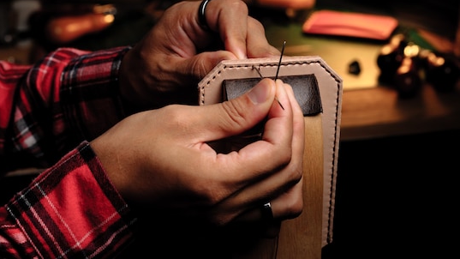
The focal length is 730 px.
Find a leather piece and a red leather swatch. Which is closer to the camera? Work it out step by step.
Leather piece: at (326, 116), depth: about 43.4 cm
Red leather swatch: at (350, 24), depth: about 82.8 cm
Compare the depths: 43.4 < 82.8
Closer to the camera: leather piece
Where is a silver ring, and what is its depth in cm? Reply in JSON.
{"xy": [202, 14], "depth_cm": 55.9}
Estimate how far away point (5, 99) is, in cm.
58.9
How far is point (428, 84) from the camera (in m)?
0.74
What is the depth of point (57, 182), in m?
0.43
